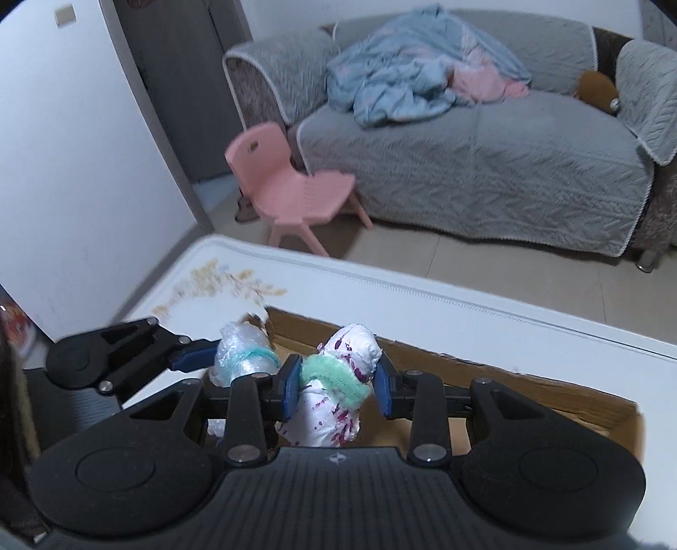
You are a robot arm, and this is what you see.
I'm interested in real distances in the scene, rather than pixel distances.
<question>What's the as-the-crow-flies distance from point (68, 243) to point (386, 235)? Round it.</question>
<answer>The distance is about 119 cm.</answer>
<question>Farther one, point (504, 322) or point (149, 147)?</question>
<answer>That's point (149, 147).</answer>
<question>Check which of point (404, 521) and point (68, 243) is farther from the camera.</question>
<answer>Point (68, 243) sits farther back.</answer>
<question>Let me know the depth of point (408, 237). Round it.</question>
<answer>Point (408, 237) sits about 107 cm away.</answer>
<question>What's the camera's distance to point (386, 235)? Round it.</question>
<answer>I'd say 111 cm.</answer>
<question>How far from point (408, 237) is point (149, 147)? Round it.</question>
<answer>~110 cm</answer>
